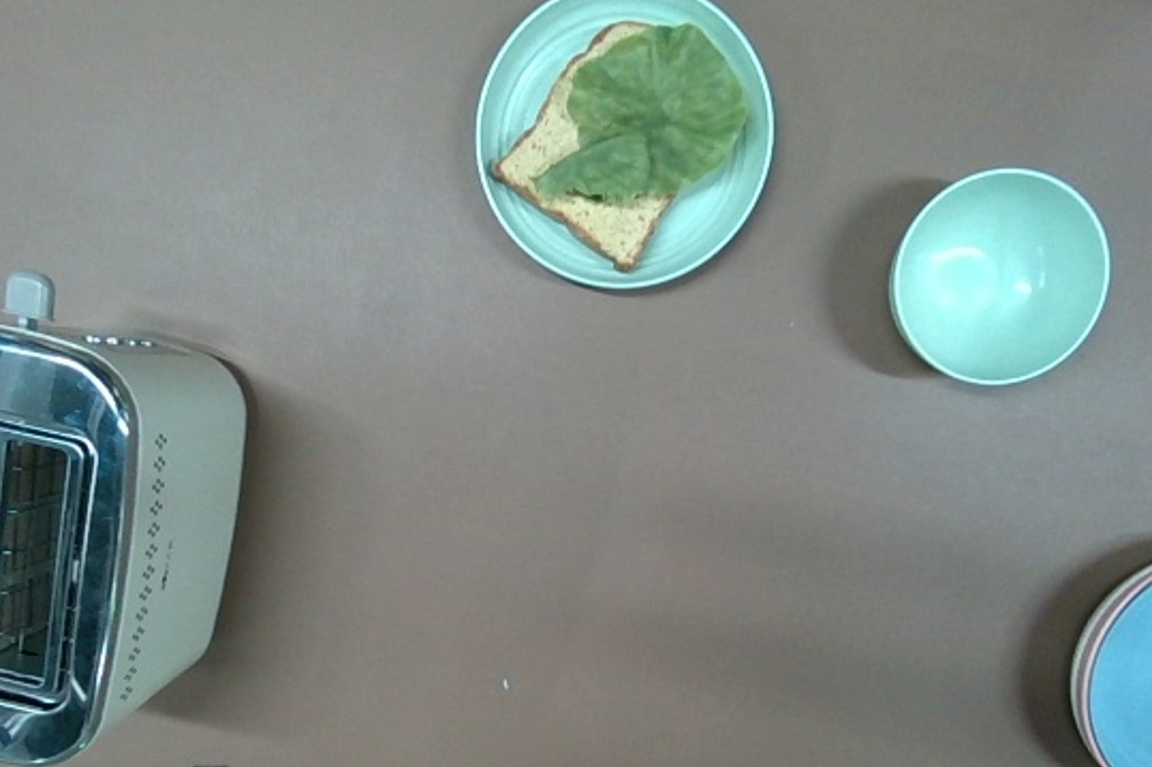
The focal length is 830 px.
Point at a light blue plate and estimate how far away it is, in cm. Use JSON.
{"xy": [710, 210], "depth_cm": 57.1}
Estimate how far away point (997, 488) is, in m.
0.596
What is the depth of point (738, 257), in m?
0.582
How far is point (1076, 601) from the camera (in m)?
0.605
